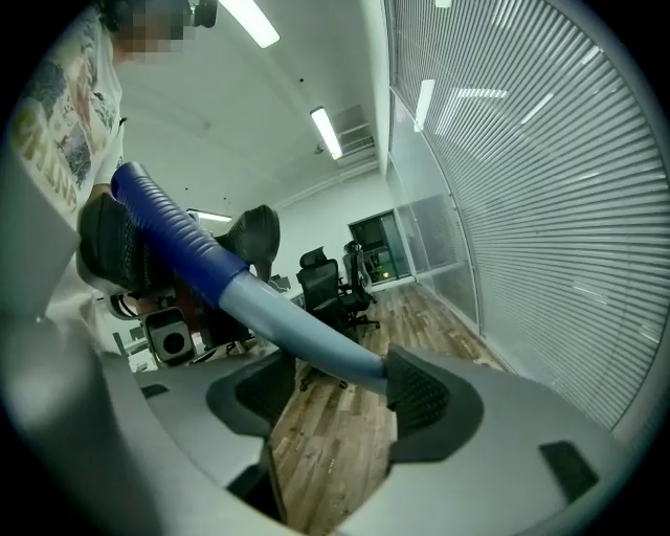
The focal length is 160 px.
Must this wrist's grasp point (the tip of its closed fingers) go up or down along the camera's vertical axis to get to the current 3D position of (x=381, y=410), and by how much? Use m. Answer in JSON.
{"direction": "down", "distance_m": 0.868}

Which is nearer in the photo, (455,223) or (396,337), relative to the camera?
(455,223)

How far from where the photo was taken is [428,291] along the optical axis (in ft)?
8.55

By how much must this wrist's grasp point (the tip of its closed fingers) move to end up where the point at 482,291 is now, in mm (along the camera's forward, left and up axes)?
(860, -1109, -113)

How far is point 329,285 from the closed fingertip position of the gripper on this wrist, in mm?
1389

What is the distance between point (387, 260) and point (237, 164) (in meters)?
4.21

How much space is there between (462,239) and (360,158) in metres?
3.22

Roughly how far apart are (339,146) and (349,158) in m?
0.96

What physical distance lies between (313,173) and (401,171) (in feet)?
8.45

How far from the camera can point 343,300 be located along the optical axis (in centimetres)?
189.8

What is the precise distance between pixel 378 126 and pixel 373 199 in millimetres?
1832

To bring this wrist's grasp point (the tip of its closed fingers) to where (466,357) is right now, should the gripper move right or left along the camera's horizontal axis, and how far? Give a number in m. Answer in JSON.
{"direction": "right", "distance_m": 0.999}

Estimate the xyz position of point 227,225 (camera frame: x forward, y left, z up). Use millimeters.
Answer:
(4273, 3510, 1401)

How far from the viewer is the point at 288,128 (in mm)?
2260

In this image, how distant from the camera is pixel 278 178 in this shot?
3.56m

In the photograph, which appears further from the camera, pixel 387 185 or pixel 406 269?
pixel 406 269

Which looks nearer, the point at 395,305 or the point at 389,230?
the point at 395,305

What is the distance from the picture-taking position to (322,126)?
1.77 meters

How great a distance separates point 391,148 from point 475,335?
102.15 inches

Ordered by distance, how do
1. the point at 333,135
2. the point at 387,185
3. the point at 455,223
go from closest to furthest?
the point at 455,223
the point at 333,135
the point at 387,185

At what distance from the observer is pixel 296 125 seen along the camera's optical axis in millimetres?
2247

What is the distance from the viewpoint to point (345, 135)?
261.6cm

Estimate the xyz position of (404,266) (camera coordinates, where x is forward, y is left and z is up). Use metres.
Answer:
(4.054, -1.755, 0.096)

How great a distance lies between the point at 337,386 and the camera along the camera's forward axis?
45.98 inches

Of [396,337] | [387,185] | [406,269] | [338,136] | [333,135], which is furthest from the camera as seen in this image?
[406,269]

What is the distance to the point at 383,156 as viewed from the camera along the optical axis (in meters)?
2.54

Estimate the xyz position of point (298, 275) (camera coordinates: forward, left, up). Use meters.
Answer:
(1.739, 0.453, -0.066)
